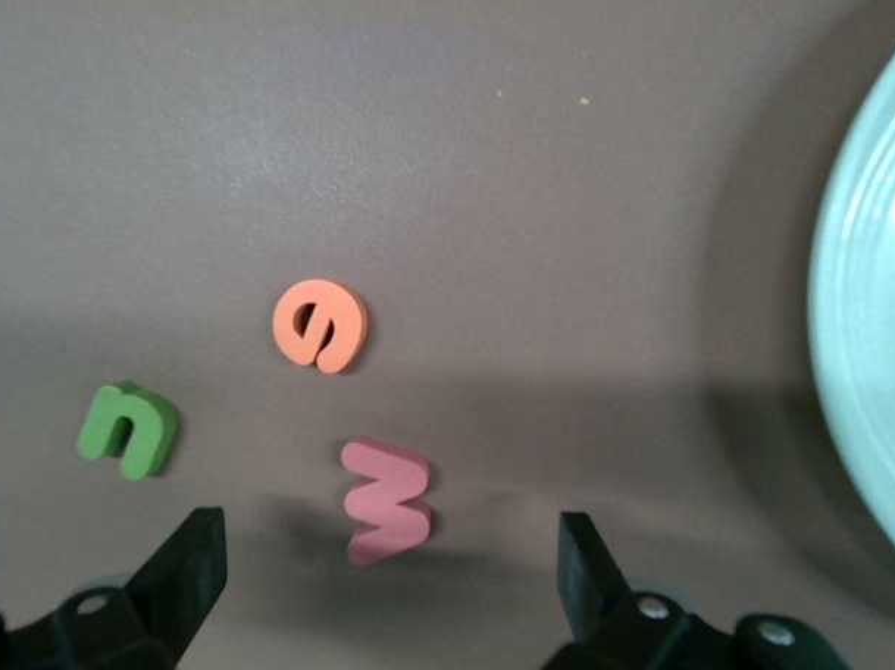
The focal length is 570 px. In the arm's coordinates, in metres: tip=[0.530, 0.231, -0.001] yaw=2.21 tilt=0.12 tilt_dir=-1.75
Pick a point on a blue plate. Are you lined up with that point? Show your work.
Blue plate: at (857, 250)
Spot straight below the gripper: (396, 526)
Offset right in the image ≈ 0.118 m
Offset up in the image ≈ 0.075 m
Image right, in the arm's axes = (cos(yaw), sin(yaw)) = (cos(2.21), sin(2.21)) = (-0.597, 0.803)
Image up, in the arm's axes = (-sin(yaw), cos(yaw)) = (-0.803, -0.597)
Move = offset right · image right + offset up · image up = 0.118 · (-0.597, 0.803) + 0.075 · (-0.803, -0.597) = (-0.131, 0.050) m
New position = tip + move = (0.530, 0.231) + (-0.131, 0.050) = (0.399, 0.281) m
Length of the move = √((-0.131)² + 0.050²) = 0.140 m
Lined up (within 0.02 m)? 0.140 ≥ 0.02, so no
